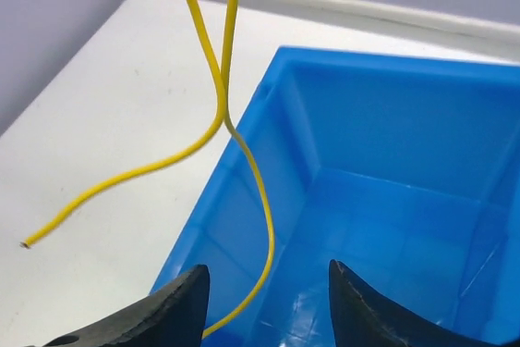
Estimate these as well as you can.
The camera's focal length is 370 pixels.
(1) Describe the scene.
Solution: A yellow cable or cord hangs down from the top of the view and splits into two strands, one curving left over a white surface and the other hanging by the edge of an open blue bin. The bin looks empty in the part that can be seen. Two dark gripper fingers show at the bottom edge.
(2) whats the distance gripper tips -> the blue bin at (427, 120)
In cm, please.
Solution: 13.6cm
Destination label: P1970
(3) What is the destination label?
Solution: The destination label is P1970.
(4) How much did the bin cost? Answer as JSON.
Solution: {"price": null, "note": "can't tell from the photo"}
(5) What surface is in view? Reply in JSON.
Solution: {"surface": "white, flat surface"}
